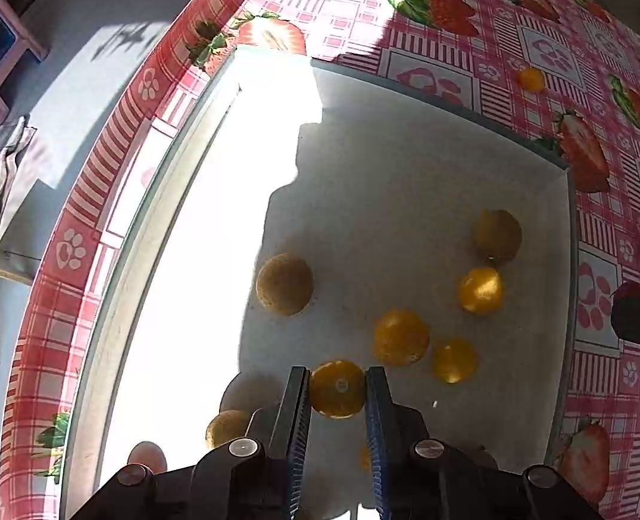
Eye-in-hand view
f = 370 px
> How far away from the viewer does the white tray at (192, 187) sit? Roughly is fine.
Roughly 18 centimetres.
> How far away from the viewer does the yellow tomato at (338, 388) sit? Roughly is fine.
Roughly 12 centimetres.
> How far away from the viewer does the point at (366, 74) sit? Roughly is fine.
Roughly 18 centimetres.
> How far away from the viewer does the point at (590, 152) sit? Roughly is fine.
Roughly 23 centimetres.
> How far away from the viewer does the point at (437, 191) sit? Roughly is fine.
Roughly 20 centimetres.
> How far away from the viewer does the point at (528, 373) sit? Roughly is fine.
Roughly 17 centimetres.
